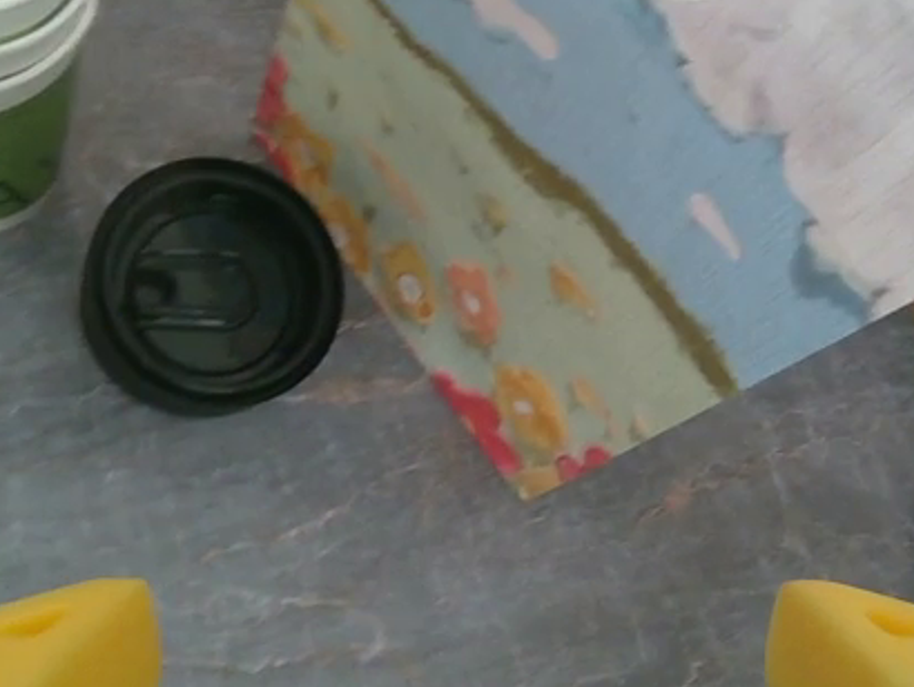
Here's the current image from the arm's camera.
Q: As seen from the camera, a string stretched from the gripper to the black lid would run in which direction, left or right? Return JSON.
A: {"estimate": "left"}
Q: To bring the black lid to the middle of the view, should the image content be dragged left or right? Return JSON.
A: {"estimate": "right"}
